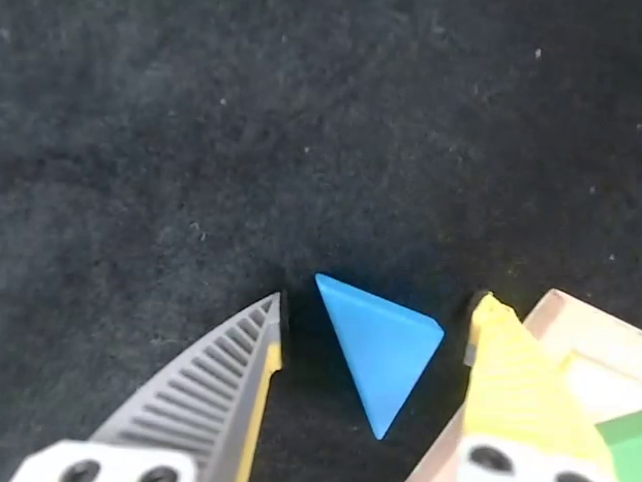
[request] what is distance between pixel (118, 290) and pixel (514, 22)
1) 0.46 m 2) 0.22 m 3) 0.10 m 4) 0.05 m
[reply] 3
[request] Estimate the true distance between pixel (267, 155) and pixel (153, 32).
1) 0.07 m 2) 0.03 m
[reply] 2
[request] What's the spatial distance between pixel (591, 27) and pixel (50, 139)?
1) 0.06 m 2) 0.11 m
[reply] 2
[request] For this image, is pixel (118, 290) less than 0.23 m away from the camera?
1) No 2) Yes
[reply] 2
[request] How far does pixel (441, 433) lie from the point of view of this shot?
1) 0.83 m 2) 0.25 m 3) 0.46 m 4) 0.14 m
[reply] 4
